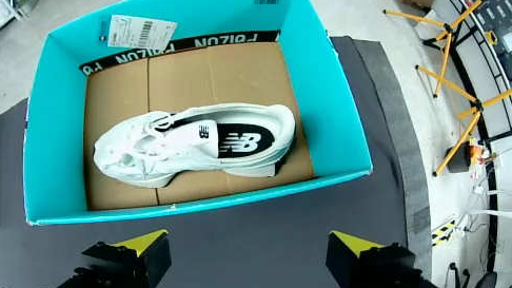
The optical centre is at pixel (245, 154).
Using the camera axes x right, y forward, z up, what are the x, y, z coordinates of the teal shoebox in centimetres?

-2.3, 29.9, 22.2

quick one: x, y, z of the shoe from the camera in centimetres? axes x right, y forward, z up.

-1.1, 30.3, 2.0

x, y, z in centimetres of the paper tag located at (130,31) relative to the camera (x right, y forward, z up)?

-19.0, 27.5, 19.5

